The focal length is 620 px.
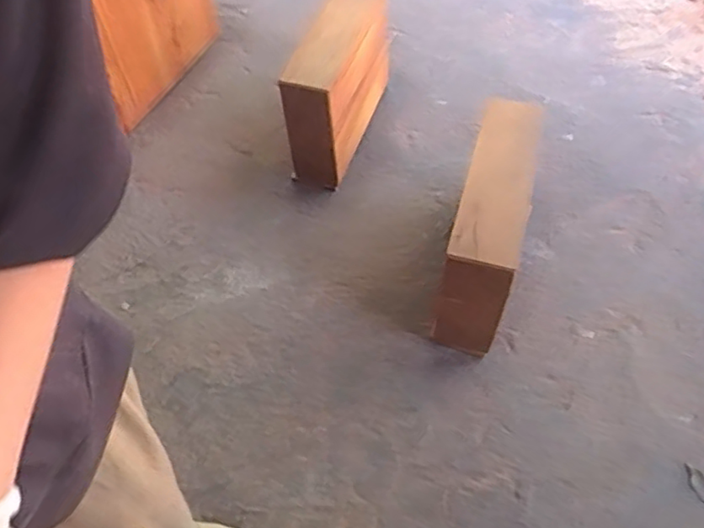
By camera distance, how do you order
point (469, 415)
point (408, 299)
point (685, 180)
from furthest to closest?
point (685, 180) > point (408, 299) > point (469, 415)

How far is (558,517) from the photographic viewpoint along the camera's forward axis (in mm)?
1134

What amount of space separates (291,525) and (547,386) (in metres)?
0.581

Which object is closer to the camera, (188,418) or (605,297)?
(188,418)

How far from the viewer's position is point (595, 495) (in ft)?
3.801

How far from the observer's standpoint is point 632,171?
1638 millimetres

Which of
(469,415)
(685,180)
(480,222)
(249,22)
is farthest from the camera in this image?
(249,22)

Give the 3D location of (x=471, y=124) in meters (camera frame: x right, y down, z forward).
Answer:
(0.326, -0.383, 1.700)

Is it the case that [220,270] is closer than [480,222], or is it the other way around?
[480,222]

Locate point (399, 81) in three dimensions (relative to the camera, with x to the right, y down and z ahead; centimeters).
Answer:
(14.0, -54.0, 183.3)

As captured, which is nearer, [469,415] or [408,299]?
[469,415]

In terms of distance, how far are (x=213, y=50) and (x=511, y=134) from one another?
1.132m

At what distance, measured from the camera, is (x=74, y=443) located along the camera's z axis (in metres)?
0.400

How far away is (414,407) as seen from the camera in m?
1.248

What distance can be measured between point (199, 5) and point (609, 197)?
1226 millimetres

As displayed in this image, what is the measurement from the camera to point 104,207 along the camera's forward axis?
0.302m

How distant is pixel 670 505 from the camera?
1.148m

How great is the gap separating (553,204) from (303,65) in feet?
2.279

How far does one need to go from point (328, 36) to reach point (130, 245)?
0.686 m

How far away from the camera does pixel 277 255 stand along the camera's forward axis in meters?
1.463

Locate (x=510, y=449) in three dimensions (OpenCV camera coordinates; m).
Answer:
(0.307, 0.359, 1.201)

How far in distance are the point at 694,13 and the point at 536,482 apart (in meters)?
1.807

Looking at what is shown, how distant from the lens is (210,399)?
4.138ft
